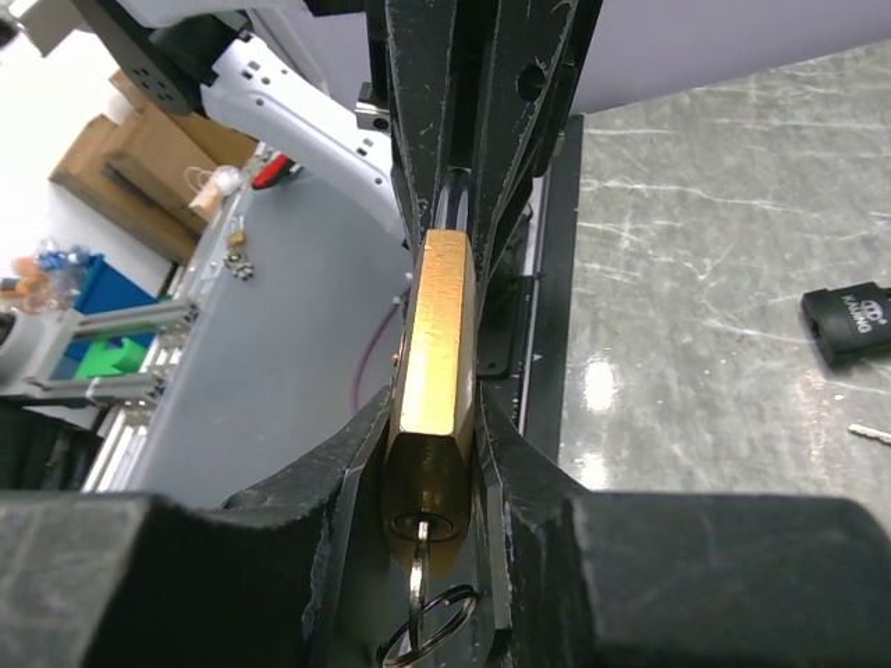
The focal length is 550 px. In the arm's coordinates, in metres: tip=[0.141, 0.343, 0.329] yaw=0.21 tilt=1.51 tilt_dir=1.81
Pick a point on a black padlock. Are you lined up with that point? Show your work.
Black padlock: at (849, 320)
Going straight down, the gripper lands at: (633, 598)
Gap right in the picture ≈ 0.188 m
Gap up in the picture ≈ 0.163 m
Picture right, in the arm's axes = (cos(yaw), sin(yaw)) = (cos(0.21), sin(0.21)) = (0.978, 0.208)
Picture up, in the arm's axes = (-sin(yaw), cos(yaw)) = (-0.208, 0.978)
Move = gap right × picture right + gap up × picture up = 0.188 × (0.978, 0.208) + 0.163 × (-0.208, 0.978) = (0.150, 0.199) m
Target = tip + move = (0.141, 0.343) + (0.150, 0.199) = (0.291, 0.542) m
Length of the move = √(0.150² + 0.199²) = 0.249 m
Lined up (within 0.02 m)? 0.249 ≥ 0.02, so no
